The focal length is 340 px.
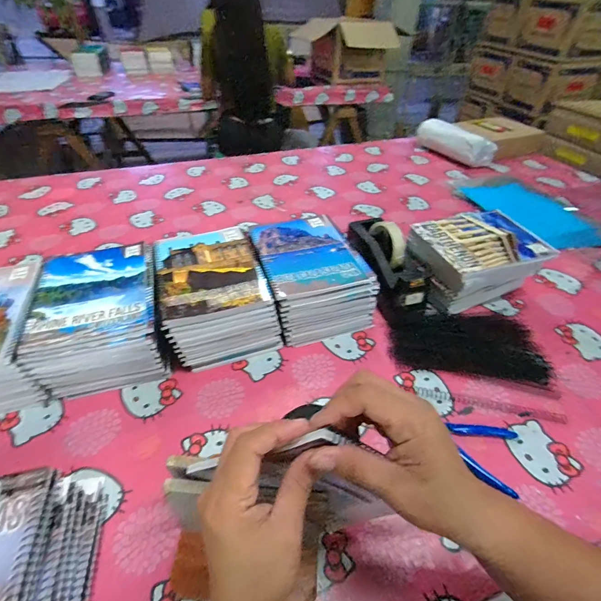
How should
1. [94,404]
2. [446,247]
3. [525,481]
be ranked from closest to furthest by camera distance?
[525,481] → [94,404] → [446,247]

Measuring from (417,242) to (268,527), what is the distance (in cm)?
53.4

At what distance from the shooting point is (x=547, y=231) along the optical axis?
100.1 cm

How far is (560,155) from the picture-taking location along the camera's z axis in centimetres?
216.1

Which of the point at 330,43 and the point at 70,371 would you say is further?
the point at 330,43

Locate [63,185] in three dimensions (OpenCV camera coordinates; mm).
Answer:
(-686, -332, 947)

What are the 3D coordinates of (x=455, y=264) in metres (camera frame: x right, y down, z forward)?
(0.246, -0.058, 0.552)

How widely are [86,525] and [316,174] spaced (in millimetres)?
995

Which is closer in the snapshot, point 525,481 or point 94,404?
point 525,481

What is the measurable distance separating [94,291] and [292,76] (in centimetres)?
177.5

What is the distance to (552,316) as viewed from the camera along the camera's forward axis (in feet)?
2.127

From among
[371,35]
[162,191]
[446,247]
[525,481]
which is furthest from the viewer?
[371,35]

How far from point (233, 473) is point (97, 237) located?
0.765 m

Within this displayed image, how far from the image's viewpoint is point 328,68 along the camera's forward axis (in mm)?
2090

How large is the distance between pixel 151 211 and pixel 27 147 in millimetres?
1467

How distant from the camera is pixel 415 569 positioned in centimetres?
36.8

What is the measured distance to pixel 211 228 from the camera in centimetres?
84.0

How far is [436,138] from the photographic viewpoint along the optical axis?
1194mm

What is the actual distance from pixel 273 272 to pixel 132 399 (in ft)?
0.912

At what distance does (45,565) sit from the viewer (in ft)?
0.950

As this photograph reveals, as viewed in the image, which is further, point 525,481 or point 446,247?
point 446,247

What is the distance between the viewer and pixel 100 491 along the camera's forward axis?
1.284ft

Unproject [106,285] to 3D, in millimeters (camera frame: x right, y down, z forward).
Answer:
(-284, -22, 483)
